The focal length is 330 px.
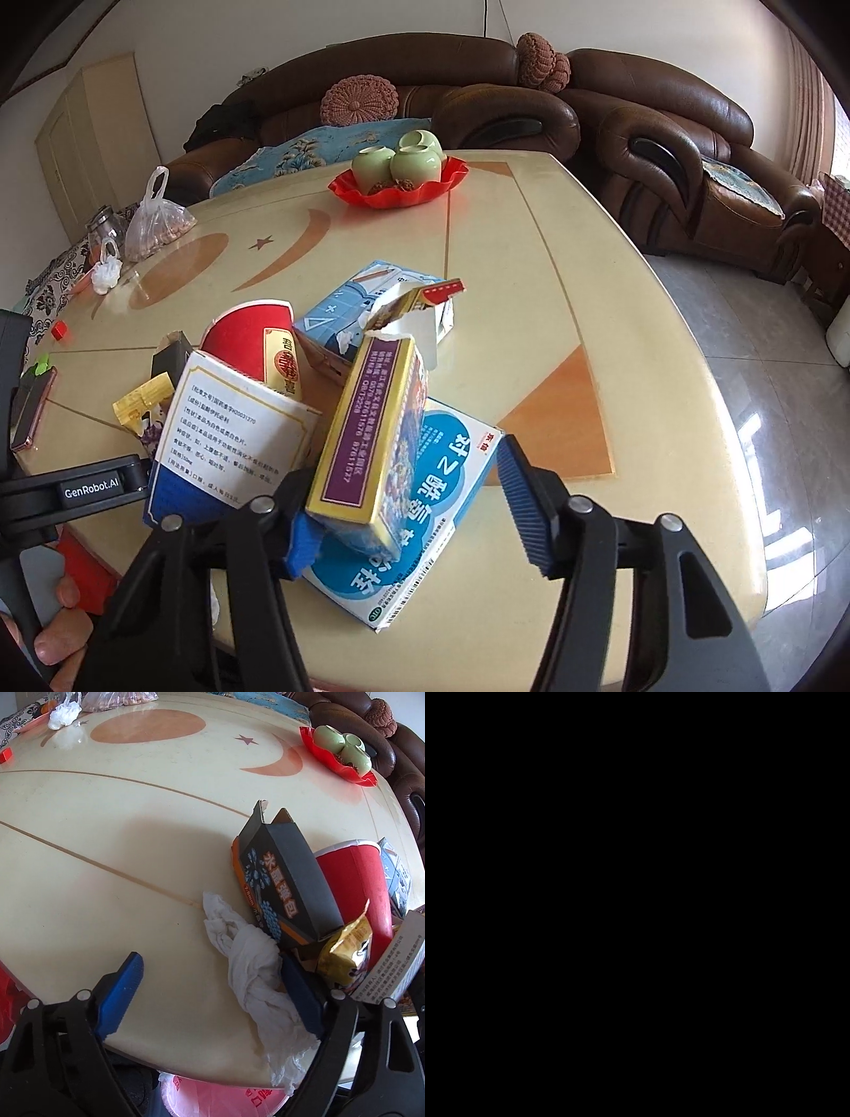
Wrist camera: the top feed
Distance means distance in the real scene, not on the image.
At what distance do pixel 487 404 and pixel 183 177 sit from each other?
62.05 inches

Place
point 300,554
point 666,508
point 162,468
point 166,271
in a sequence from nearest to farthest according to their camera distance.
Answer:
point 300,554
point 162,468
point 666,508
point 166,271

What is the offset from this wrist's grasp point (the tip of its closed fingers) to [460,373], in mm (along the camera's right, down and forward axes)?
(24, -27, 75)

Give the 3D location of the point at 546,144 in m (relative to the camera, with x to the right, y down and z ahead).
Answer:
(0.399, -0.676, 0.812)

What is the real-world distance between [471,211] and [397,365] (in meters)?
0.32

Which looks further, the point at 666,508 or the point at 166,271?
the point at 166,271

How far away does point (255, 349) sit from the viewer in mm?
158

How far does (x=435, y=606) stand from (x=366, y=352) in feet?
0.38

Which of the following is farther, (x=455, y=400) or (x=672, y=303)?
(x=672, y=303)

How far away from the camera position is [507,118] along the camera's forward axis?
2.572 feet

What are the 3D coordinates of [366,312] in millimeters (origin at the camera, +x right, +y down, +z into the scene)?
(-31, -27, 184)

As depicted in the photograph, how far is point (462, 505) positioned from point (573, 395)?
10.0cm

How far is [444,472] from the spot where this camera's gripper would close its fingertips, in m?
0.02

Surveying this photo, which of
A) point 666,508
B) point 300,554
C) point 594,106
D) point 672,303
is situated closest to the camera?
point 300,554

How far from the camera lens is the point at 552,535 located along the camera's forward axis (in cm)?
6.6

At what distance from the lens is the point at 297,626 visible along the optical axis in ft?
0.36

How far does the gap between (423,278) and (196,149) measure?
5.553 ft

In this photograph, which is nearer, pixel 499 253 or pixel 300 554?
pixel 300 554

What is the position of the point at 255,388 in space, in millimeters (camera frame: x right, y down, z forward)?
(-62, 11, 112)

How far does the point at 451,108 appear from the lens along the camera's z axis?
0.81 metres

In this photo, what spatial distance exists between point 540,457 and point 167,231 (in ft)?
2.38

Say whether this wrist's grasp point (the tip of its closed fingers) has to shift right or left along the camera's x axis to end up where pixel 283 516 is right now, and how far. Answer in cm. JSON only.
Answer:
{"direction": "left", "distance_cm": 3.7}

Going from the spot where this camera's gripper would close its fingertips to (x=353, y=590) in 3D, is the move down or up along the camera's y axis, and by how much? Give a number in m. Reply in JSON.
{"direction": "down", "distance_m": 0.057}

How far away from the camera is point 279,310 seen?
0.587 ft

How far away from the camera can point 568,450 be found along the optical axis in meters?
0.16

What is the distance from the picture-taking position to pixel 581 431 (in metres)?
0.17

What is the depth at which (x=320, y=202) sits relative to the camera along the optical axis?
1.472ft
